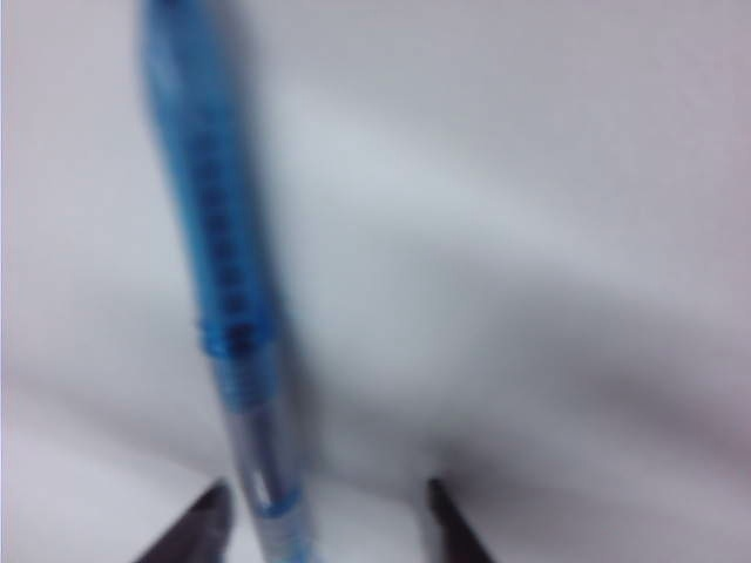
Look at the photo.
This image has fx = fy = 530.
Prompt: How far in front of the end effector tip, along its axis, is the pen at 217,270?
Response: 0.005 meters

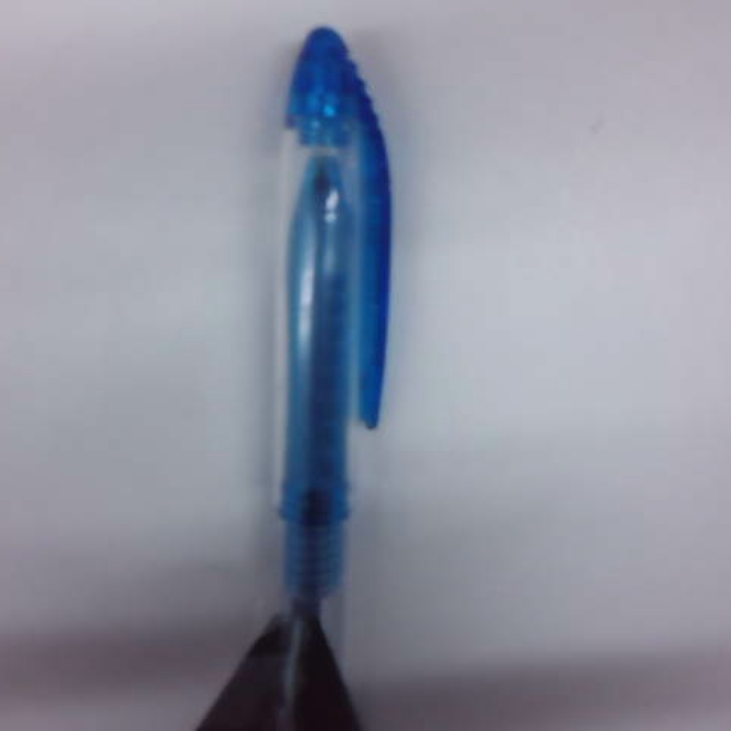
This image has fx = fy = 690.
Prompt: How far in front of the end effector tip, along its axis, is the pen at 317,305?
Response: 0.031 meters

